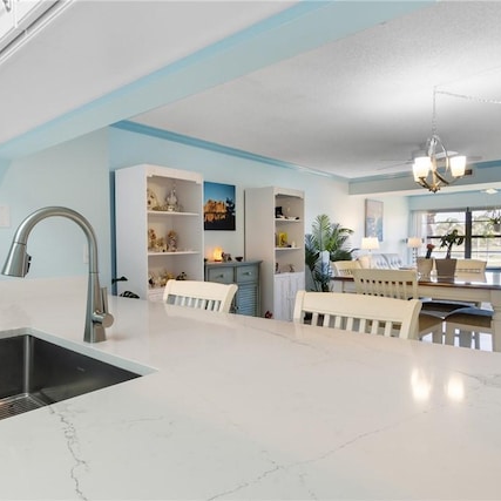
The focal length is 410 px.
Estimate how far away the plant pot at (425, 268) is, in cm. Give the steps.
Edges: (424, 257), (424, 280)
True span: about 20.8 cm
Apparent span = 280 - 257 = 23 px
Depth = focal length * true span / apparent span = 410 * 20.8 / 23 = 370.8 cm
